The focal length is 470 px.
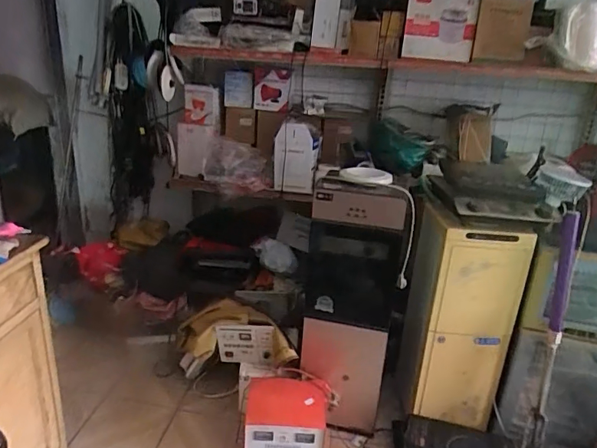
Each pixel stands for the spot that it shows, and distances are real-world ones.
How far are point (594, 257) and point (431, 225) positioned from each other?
48.1cm

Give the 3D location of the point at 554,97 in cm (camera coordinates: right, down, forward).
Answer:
(83.6, -41.5, 156.8)

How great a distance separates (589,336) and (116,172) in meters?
1.910

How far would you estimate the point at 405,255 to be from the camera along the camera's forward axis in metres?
1.379

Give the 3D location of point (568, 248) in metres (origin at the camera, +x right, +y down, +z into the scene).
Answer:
(0.778, 0.072, 1.385)

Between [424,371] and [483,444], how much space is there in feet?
0.899

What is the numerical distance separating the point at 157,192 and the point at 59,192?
60.5 centimetres

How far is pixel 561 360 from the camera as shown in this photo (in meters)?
1.511

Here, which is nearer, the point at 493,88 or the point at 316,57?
the point at 316,57

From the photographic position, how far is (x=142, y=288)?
1912mm

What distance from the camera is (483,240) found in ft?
4.482

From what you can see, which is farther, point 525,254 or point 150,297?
point 150,297

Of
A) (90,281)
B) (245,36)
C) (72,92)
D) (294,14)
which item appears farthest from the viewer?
(72,92)

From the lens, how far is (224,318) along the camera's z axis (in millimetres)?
1641

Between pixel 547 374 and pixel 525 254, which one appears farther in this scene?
pixel 547 374

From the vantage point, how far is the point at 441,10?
4.060ft

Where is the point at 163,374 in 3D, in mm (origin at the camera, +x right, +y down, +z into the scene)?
(-523, 583, 1811)

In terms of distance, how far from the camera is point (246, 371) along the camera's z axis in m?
1.643

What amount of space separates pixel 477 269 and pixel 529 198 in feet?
0.816

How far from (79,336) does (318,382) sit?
38.74 inches

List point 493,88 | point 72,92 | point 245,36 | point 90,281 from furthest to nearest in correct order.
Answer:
point 72,92
point 90,281
point 493,88
point 245,36

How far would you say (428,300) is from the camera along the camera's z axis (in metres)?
1.540

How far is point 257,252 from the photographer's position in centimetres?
189.0
